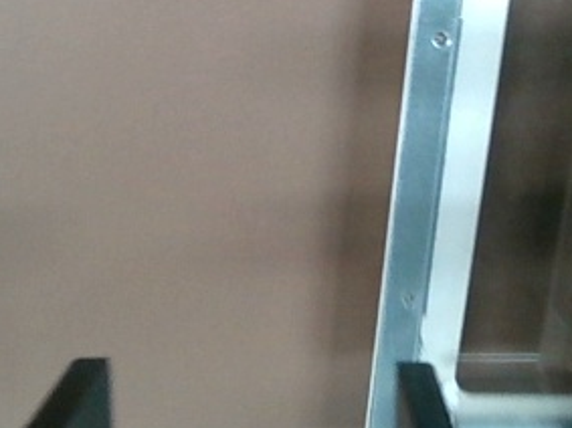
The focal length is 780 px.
For the log: distance between the surface at column 142, row 150 and the surface at column 366, row 85?
Approx. 0.111 m.
How far apart are the surface at column 360, row 223 and the surface at column 534, row 23 in real space, point to point?
Approx. 0.130 m.
In this image, is the surface at column 441, row 354 over 0.6 m away from the camera? Reply YES or NO.
NO.
Check whether the distance from the camera to the surface at column 142, row 150 is below 0.3 m. Reply YES or NO.
NO.
Tell me how far into the scene the surface at column 534, row 23 sits, measured from the camera.
Approx. 0.365 m.
